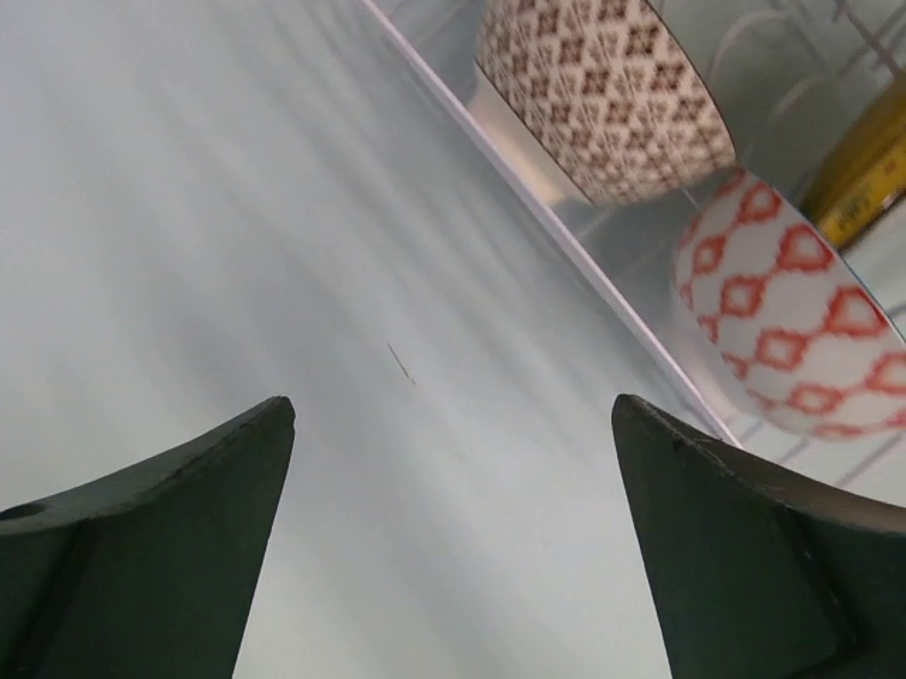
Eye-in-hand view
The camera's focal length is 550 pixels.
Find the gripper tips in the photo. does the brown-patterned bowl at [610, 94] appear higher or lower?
Higher

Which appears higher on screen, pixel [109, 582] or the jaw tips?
The jaw tips

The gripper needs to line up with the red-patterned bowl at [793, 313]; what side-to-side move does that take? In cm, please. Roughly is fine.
Right: 11cm

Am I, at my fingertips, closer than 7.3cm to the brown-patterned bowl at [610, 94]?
No

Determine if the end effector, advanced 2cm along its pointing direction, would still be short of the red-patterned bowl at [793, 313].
Yes

